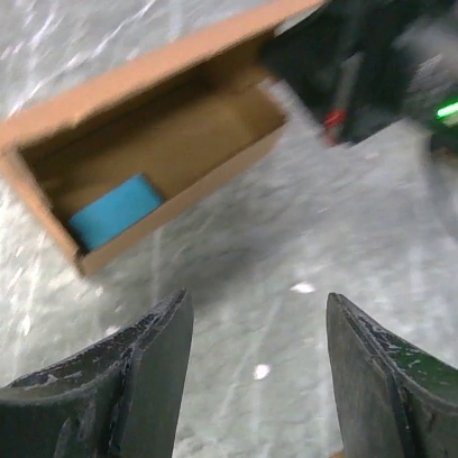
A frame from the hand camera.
In the real world, how wide is the small blue block at pixel (101, 221)?
=> 27 mm
What's the span of the small blue block at pixel (101, 221) along its longest direction?
=> 59 mm
What depth would a depth sensor at the camera report for the box at pixel (183, 118)?
=> 356 mm
